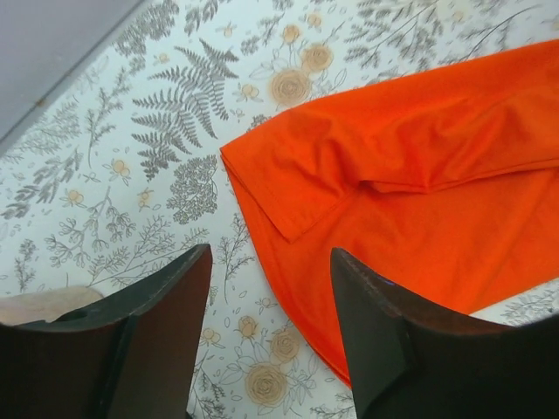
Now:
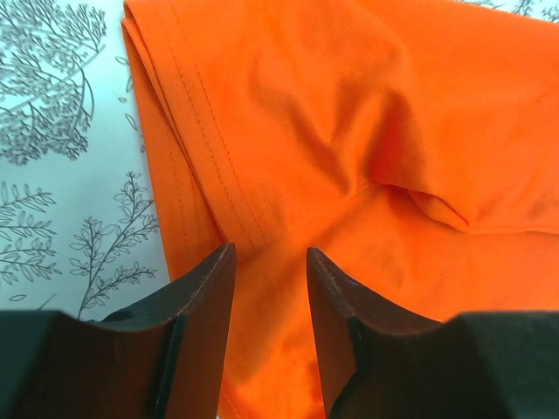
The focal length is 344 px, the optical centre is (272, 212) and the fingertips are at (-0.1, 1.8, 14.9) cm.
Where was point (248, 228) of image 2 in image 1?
[290, 225]
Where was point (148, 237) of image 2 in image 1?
[248, 241]
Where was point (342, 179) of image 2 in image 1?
[331, 189]
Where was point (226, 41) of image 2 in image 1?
[257, 148]
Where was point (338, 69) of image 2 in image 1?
[310, 140]
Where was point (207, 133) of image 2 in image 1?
[260, 187]
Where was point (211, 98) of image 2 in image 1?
[258, 172]
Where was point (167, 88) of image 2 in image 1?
[240, 174]
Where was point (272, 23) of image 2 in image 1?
[275, 134]
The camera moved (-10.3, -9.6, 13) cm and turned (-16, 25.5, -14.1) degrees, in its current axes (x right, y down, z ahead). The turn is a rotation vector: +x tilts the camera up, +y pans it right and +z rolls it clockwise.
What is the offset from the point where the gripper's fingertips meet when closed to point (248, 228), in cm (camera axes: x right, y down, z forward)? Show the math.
Match in image 1: (290, 225)
Lens distortion: small
Corrected for the turn = (290, 225) rotated by (16, -25.5, 14.1) degrees = (137, 107)
Disparity in y = 107 - 228 = -121 px
Pixels from centre = 107 - 212 = -105 px
Depth = (focal length × move down - pixels from centre × move ahead) / disparity = (344 × (-9.6) - (-105) × 13) / (-121) = (-3302.4 - (-1365)) / (-121) = -1937.4 / (-121) = 16.0 cm
Right of the camera = (x - centre x) × depth / focal length = (248 - 272) × 16.0 / 344 = -1.1 cm
Down from the camera = (y - centre y) × depth / focal length = (228 - 212) × 16.0 / 344 = 0.7 cm
From the fingertips = (right, down, depth) - fingertips = (-1.1, 0.7, 16.0) - (-0.1, 1.8, 14.9) = (-1.0, -1.1, 1.1) cm
Would closing now pinch that exact spot? no
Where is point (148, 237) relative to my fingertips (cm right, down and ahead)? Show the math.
Match in image 1: (248, 241)
Lens distortion: small
Corrected for the turn = (248, 241) rotated by (16, -25.5, 14.1) degrees = (81, 111)
Disparity in y = 111 - 237 = -126 px
Pixels from centre = 111 - 212 = -101 px
Depth = (focal length × move down - pixels from centre × move ahead) / disparity = (344 × (-9.6) - (-101) × 13) / (-126) = (-3302.4 - (-1313)) / (-126) = -1989.4 / (-126) = 15.8 cm
Right of the camera = (x - centre x) × depth / focal length = (148 - 272) × 15.8 / 344 = -5.7 cm
Down from the camera = (y - centre y) × depth / focal length = (237 - 212) × 15.8 / 344 = 1.1 cm
From the fingertips = (right, down, depth) - fingertips = (-5.7, 1.1, 15.8) - (-0.1, 1.8, 14.9) = (-5.6, -0.7, 0.9) cm
Would closing now pinch that exact spot? no
